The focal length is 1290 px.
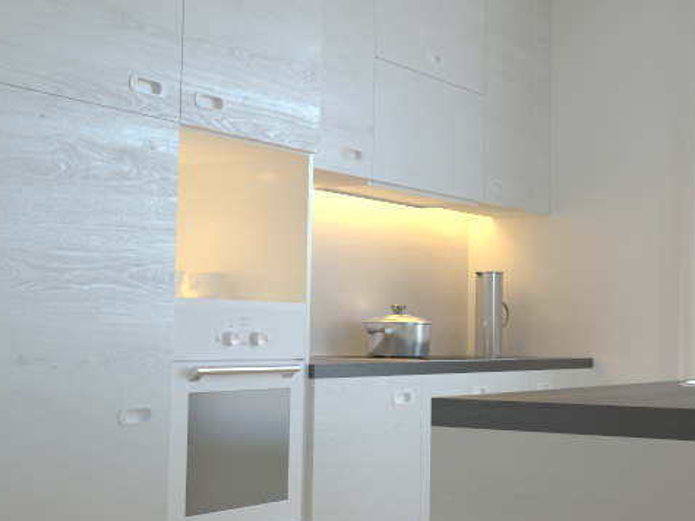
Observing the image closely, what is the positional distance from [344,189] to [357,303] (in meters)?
0.57

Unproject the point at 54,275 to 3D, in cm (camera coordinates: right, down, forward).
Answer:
(-64, 3, 286)

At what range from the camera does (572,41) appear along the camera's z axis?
546 centimetres

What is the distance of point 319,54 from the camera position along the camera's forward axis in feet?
12.2

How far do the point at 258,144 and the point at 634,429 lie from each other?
6.62ft

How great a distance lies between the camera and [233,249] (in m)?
3.84

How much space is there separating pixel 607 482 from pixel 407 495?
2.46 meters

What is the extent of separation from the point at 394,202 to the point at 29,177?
2303mm

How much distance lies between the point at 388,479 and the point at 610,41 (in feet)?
7.60

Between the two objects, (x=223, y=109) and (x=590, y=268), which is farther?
(x=590, y=268)

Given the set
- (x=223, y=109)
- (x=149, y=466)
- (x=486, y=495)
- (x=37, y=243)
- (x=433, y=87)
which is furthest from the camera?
(x=433, y=87)

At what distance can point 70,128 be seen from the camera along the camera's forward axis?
2.91 metres

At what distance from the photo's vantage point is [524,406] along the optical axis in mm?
1744

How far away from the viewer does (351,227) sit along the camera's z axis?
194 inches

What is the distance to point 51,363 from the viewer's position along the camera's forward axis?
285 cm

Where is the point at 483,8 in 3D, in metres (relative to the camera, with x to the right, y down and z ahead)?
(0.53, -0.99, 5.01)

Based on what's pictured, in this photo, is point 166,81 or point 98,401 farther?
point 166,81

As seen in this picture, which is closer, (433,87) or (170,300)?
(170,300)

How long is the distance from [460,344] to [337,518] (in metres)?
1.96

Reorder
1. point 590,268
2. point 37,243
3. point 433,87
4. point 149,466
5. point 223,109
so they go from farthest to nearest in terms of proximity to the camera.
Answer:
point 590,268, point 433,87, point 223,109, point 149,466, point 37,243

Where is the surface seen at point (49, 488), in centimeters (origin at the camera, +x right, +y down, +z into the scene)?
(-64, 49, 284)

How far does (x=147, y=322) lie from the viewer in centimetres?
310

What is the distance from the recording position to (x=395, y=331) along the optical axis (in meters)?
4.74
